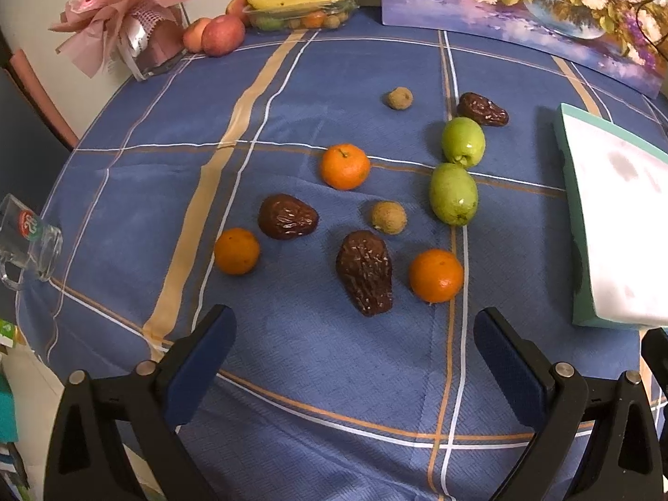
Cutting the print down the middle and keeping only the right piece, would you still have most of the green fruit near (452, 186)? yes
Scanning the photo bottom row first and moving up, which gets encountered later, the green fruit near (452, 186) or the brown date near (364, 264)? the green fruit
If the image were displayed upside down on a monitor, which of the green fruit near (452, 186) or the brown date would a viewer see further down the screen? the green fruit
